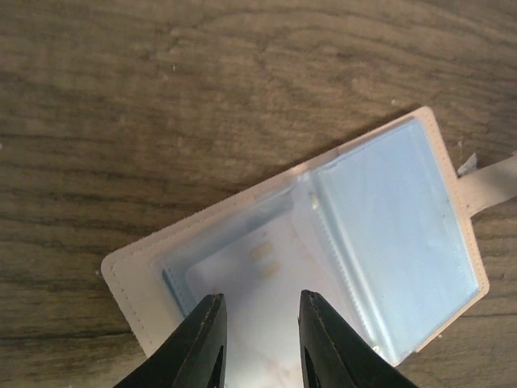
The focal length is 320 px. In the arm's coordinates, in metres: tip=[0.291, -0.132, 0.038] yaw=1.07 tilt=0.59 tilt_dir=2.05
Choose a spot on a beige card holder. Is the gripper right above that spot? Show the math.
Beige card holder: pixel (135, 271)
Going straight down, the gripper lands at: (236, 289)
Error right in the picture: about -0.037 m
Error up in the picture: about 0.009 m
Picture right, in the arm's axes = (cos(yaw), sin(yaw)) = (cos(1.07), sin(1.07)) = (0.480, 0.877)
Picture up, in the arm's axes = (-sin(yaw), cos(yaw)) = (-0.877, 0.480)
Move = error right * picture right + error up * picture up = -0.037 * (0.480, 0.877) + 0.009 * (-0.877, 0.480) = (-0.026, -0.028) m
New position = tip + move = (0.291, -0.132) + (-0.026, -0.028) = (0.265, -0.160) m
Length of the move = sqrt((-0.026)^2 + (-0.028)^2) = 0.038 m
Lined up (within 0.02 m)? 0.038 >= 0.02, so no
